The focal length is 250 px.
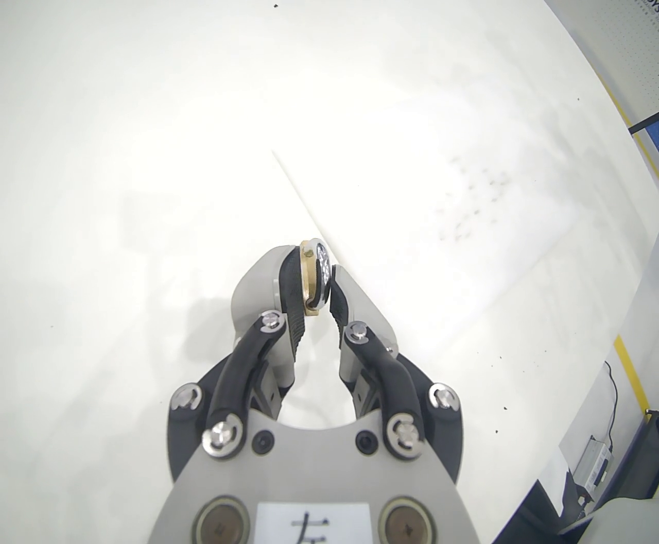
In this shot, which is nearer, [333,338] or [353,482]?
[353,482]

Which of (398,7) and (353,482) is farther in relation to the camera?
(398,7)

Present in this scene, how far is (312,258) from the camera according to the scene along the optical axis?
4.78 inches

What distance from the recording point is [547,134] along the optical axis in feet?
0.959

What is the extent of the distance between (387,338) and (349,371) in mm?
21

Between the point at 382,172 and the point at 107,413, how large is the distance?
25.4cm

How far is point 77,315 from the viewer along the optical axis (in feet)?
0.447

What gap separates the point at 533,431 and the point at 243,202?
0.330 meters

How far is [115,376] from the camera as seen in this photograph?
0.450 ft

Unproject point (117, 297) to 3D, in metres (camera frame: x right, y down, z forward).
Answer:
(-0.122, 0.015, 0.143)

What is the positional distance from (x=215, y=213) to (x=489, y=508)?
1.082 feet

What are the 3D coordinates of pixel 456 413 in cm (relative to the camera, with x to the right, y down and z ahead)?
(4.0, 4.1, 7.0)

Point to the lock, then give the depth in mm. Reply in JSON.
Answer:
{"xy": [311, 270], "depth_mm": 120}

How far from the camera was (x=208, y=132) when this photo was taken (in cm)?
17.4

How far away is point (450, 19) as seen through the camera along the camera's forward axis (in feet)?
0.908

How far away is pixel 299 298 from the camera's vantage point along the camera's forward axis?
11.2 centimetres

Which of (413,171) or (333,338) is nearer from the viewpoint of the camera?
(333,338)

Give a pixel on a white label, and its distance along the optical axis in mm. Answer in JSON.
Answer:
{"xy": [314, 523], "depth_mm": 46}

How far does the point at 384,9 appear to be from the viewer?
0.246 meters
